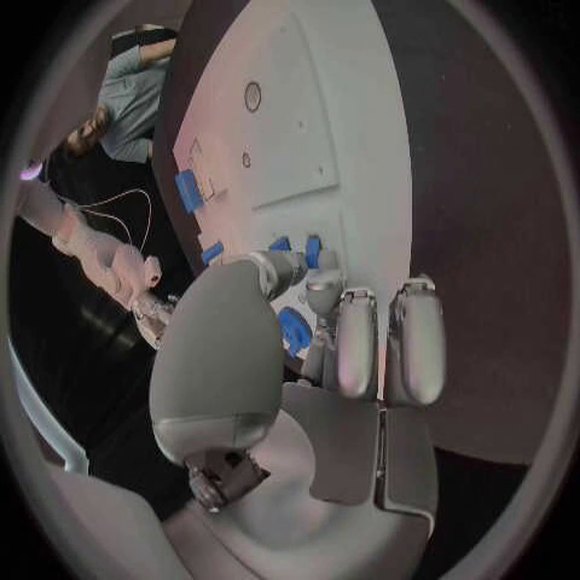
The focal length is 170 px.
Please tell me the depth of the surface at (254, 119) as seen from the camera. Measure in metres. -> 0.11 metres
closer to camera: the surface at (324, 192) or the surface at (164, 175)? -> the surface at (324, 192)
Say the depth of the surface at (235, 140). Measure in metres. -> 0.14 metres
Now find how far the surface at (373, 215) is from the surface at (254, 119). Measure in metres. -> 0.12 metres
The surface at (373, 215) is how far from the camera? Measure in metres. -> 0.10 metres
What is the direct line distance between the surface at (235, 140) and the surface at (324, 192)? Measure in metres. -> 0.11 metres
